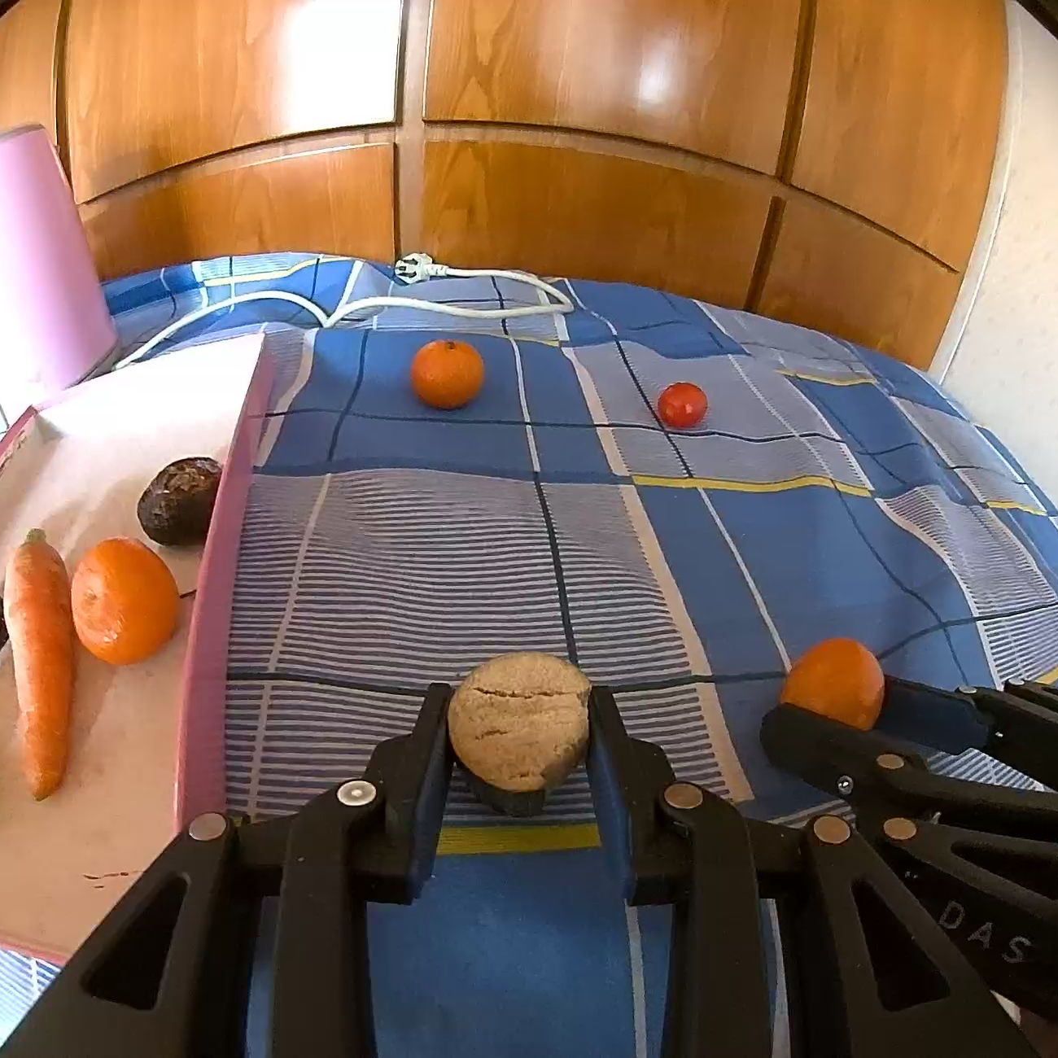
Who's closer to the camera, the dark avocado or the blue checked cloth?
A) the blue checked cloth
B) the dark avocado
B
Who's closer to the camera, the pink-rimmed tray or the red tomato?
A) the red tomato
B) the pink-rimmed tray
B
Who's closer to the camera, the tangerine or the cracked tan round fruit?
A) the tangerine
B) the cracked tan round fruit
B
